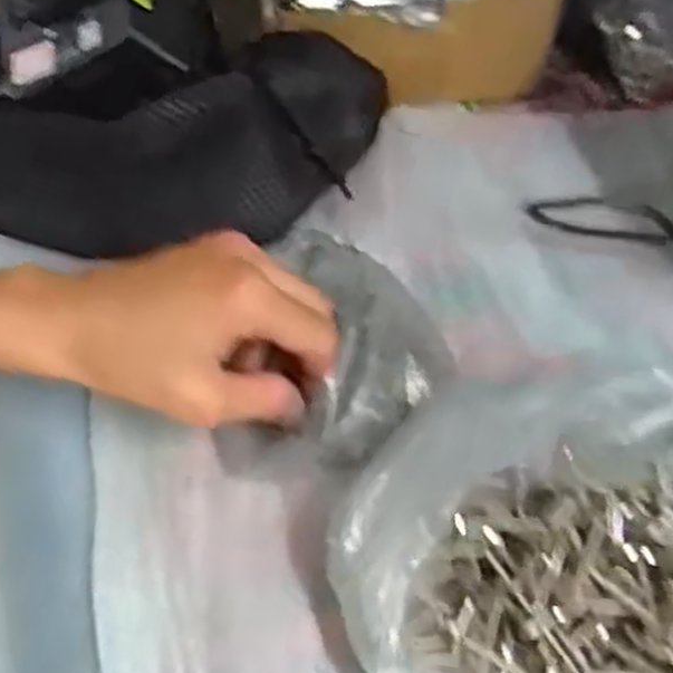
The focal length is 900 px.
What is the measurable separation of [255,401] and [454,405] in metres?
0.085

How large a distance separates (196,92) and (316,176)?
0.072m

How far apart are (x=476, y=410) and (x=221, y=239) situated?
128 millimetres

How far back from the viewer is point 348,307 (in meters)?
0.381

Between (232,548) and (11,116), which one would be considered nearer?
(232,548)

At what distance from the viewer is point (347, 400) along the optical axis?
1.193 feet

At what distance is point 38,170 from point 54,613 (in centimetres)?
23.6

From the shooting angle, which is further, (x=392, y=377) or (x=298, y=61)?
(x=298, y=61)

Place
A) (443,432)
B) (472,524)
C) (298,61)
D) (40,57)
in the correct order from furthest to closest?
(298,61) → (40,57) → (443,432) → (472,524)

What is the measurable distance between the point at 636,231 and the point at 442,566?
20.2 cm

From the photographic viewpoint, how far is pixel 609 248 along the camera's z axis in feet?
1.480

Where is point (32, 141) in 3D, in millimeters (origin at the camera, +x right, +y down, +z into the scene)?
(-155, -99, 452)

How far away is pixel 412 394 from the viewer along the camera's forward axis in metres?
0.383

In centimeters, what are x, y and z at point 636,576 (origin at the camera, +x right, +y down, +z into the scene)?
(10.5, 8.5, 32.0)

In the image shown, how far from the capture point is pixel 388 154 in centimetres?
48.6

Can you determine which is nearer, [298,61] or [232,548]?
[232,548]

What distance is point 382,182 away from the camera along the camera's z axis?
47.7 cm

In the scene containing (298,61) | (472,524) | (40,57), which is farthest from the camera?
(298,61)

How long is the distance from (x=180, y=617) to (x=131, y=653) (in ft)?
0.078

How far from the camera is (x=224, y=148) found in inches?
17.67

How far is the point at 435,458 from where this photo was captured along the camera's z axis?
0.363 meters

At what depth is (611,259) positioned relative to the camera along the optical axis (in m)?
0.450

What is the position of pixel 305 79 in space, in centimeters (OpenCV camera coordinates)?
(-1.7, -13.0, 46.4)
